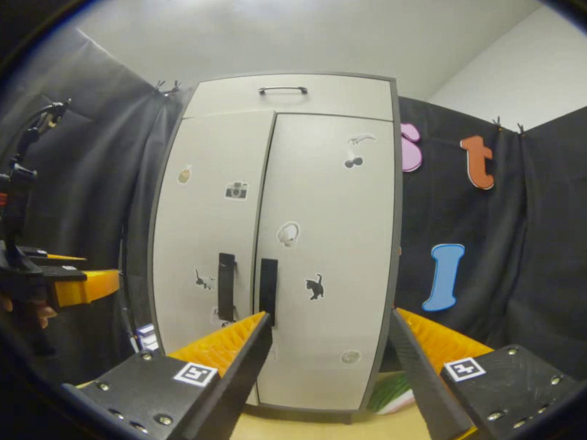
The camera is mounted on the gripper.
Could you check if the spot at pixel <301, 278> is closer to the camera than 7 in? No
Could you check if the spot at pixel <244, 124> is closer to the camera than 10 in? No
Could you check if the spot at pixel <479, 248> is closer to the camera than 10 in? No
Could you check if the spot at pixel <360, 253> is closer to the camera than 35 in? Yes
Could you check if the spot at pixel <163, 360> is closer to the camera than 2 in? No
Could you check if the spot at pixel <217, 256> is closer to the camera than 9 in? No
